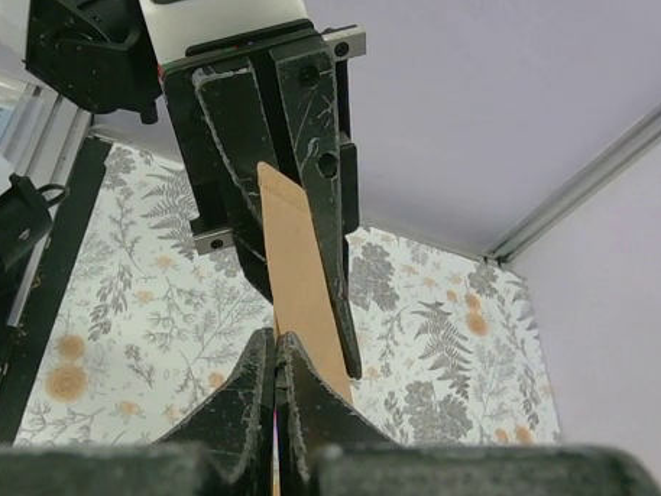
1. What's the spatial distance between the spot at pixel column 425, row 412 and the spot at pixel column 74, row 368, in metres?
~0.439 m
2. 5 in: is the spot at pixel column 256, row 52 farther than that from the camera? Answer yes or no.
Yes
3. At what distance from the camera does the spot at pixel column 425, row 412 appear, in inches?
29.2 in, roughly.
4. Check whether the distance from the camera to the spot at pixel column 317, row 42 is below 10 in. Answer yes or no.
Yes
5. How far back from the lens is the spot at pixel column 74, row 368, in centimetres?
The camera is 56.6 cm from the spot at pixel column 74, row 368.
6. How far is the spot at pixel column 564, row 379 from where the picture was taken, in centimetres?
It's 86.3 cm away.
